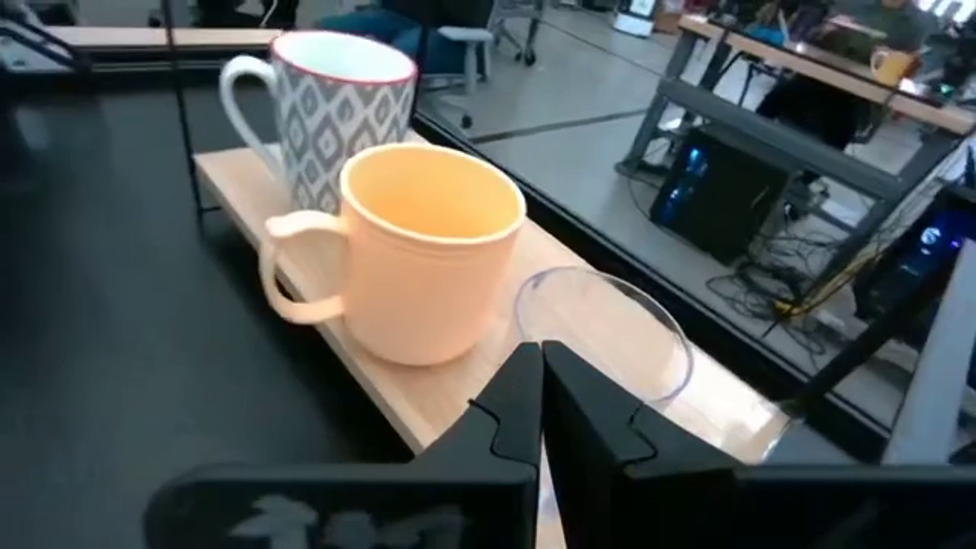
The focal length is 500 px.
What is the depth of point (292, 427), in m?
0.268
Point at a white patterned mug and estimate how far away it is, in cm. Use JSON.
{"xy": [340, 78], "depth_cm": 26.4}
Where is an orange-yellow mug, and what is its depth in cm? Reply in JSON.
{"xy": [429, 220], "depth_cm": 26.5}
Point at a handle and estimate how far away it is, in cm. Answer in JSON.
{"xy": [307, 313], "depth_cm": 23.7}
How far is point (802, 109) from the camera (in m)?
1.785
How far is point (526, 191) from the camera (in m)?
0.486
